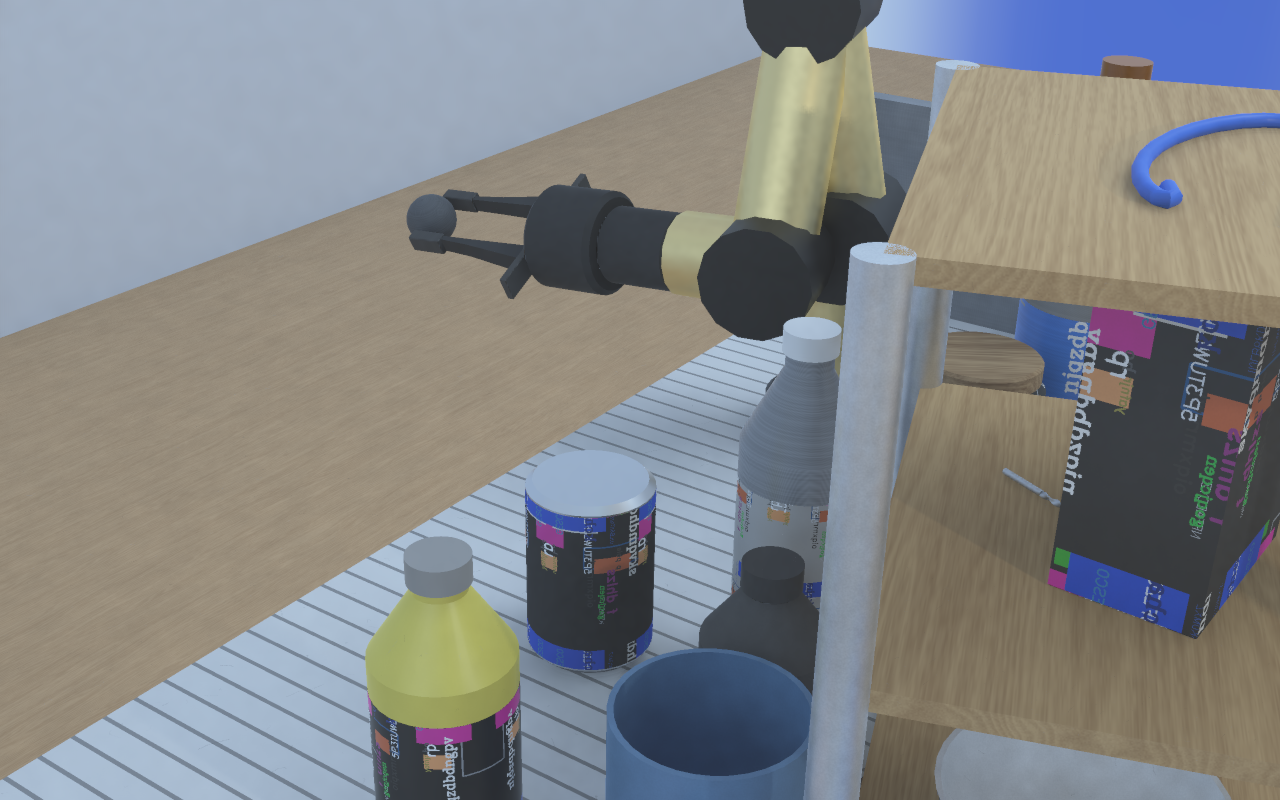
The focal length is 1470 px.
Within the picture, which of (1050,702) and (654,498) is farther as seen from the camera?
(654,498)

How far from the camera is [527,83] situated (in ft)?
13.827

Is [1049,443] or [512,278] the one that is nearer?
[1049,443]

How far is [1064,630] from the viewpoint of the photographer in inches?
22.76

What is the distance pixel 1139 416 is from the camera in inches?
21.92

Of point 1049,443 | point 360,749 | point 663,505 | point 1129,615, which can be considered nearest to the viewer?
point 1129,615

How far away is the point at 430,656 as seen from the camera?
635 mm

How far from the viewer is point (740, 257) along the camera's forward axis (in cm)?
97.4

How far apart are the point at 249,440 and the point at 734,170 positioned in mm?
1915

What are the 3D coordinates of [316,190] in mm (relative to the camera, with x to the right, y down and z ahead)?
(-792, -513, 3598)

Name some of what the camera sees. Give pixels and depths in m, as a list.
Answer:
- can (590, 560): 0.807 m
- box (1170, 466): 0.556 m

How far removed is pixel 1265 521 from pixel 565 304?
2.591 metres

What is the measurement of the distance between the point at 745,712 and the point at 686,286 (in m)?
0.409

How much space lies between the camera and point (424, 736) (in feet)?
2.108

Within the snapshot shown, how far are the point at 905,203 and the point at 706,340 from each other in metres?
2.482

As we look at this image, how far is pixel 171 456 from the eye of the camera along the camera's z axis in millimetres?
2506

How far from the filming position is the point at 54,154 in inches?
115.87

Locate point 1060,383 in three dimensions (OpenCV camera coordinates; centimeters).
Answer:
(27.2, -1.1, 95.1)
